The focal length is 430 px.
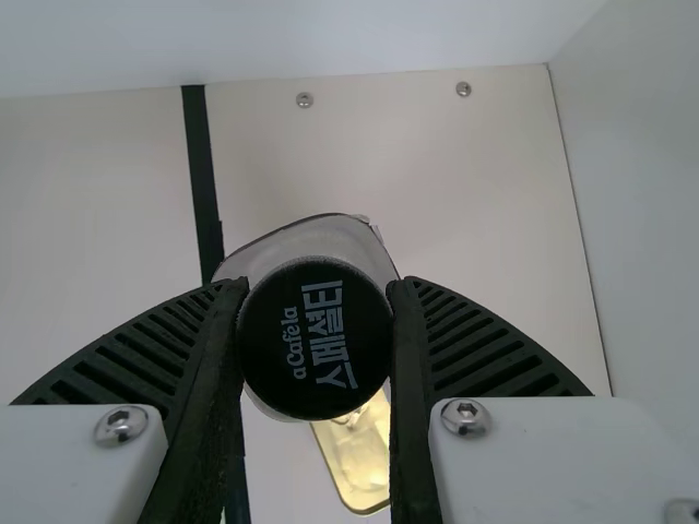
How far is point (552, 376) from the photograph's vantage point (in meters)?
0.078

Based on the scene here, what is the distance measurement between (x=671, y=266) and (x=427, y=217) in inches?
6.86

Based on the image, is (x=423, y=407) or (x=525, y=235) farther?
(x=525, y=235)

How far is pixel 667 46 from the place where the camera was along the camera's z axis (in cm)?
27.5

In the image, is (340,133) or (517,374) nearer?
(517,374)

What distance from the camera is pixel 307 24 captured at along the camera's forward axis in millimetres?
291

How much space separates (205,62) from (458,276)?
0.836 ft

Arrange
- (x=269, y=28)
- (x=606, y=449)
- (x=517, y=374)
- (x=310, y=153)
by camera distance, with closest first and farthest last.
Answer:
(x=606, y=449) < (x=517, y=374) < (x=269, y=28) < (x=310, y=153)

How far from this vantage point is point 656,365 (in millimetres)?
316

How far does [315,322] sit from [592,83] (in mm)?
353

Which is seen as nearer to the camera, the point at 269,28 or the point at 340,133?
the point at 269,28

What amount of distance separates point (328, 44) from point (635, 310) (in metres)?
0.310

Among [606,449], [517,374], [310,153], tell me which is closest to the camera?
[606,449]

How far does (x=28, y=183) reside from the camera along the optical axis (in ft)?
1.047

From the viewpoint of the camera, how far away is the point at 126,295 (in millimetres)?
318

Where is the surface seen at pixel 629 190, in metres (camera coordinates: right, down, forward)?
(0.210, -0.053, 0.319)

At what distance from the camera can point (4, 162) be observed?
1.047ft

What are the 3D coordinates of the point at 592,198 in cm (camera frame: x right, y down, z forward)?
(20.3, -5.3, 35.7)

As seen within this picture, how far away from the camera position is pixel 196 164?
1.102 ft

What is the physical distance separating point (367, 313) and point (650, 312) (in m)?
0.310

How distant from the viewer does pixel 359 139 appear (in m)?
0.355

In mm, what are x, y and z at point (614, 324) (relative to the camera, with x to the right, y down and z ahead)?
(218, 53, 351)
